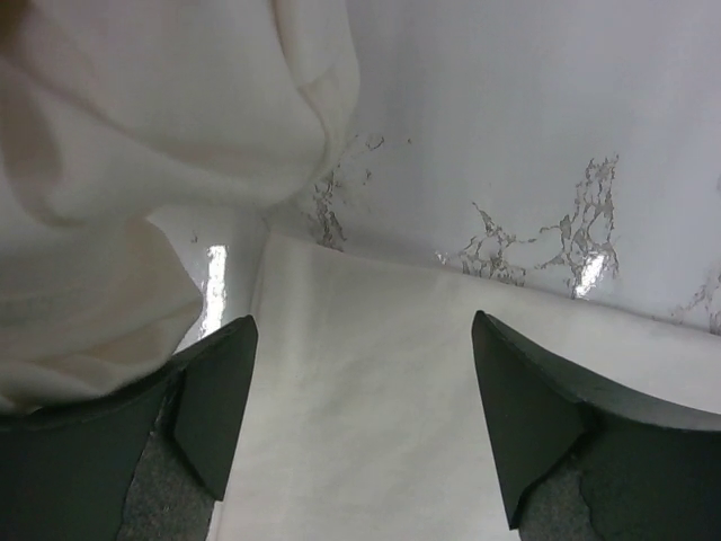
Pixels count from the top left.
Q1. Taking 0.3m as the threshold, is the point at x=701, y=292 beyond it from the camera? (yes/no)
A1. No.

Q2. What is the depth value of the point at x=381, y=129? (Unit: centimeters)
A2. About 15.2cm.

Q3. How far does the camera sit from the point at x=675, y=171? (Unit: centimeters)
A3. About 16.7cm.

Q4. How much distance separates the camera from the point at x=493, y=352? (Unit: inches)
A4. About 4.9in.

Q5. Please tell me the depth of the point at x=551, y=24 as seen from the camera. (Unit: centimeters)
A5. About 14.8cm.

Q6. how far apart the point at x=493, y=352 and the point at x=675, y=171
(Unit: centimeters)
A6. About 11.1cm.

